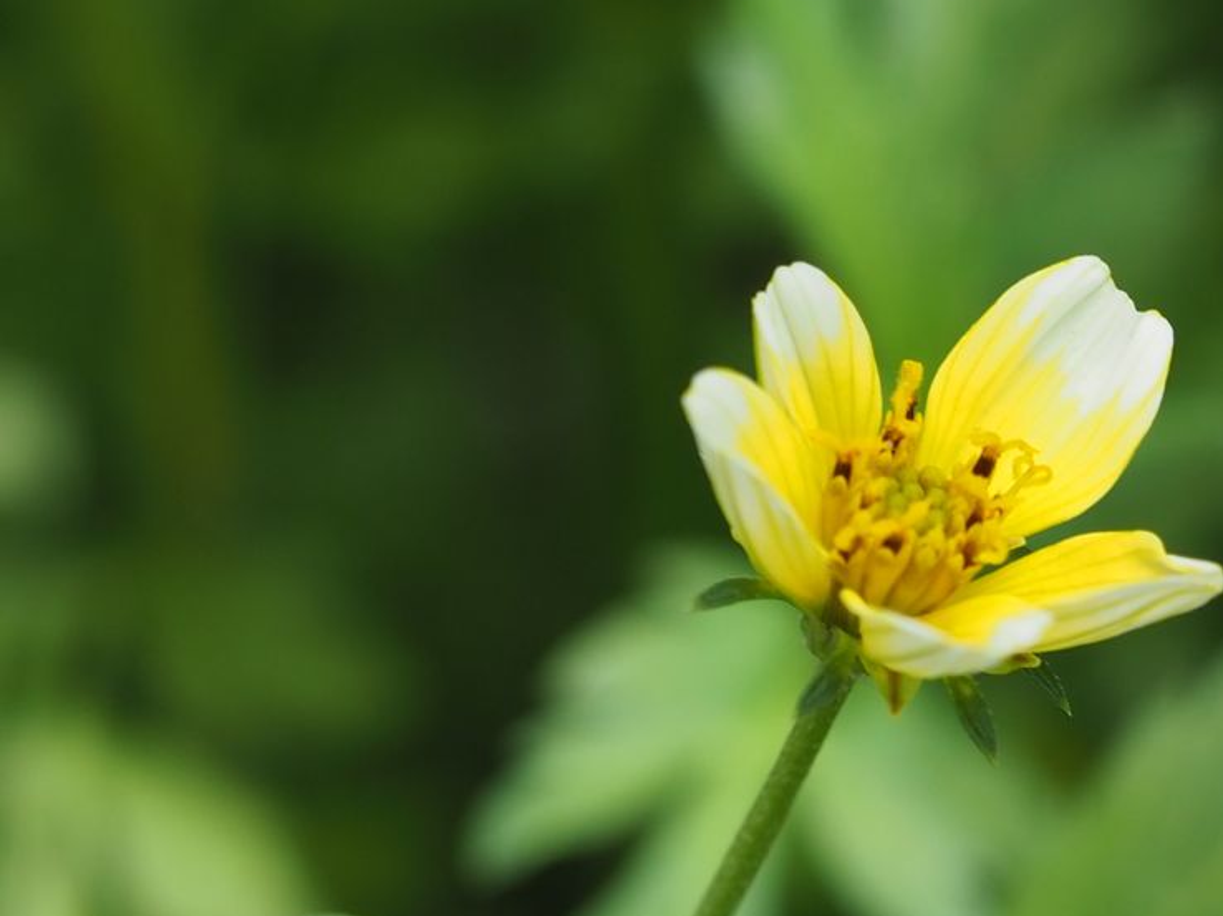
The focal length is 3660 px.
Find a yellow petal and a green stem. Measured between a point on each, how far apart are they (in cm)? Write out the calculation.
Yellow petal: at (1054, 386), depth ≈ 17.9 cm
Green stem: at (736, 877), depth ≈ 16.9 cm
Offset across the image ≈ 2.8 cm
Depth offset = 17.9 - 16.9 = 1.0 cm
Straight-line distance = √(offset across the image² + depth offset²) = √(2.8² + 1.0²) = 3.0 cm
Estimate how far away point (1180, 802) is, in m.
0.249
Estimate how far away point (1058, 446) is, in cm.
17.9
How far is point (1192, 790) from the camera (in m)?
0.249
